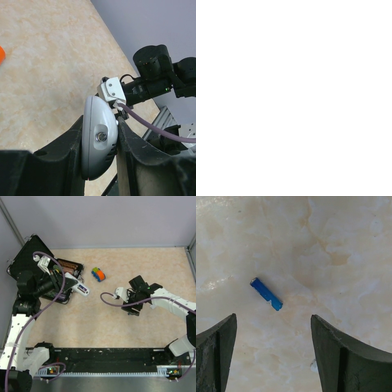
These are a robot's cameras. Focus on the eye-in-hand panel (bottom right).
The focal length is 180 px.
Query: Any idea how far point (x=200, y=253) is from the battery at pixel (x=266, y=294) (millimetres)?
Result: 76 mm
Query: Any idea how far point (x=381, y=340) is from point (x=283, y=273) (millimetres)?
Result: 165 mm
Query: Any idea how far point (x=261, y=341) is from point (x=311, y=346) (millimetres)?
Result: 65 mm
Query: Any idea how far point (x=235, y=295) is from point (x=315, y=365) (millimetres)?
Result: 147 mm
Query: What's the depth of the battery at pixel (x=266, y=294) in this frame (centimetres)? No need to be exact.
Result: 19 cm
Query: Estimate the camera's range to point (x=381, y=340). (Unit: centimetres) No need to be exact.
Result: 25 cm
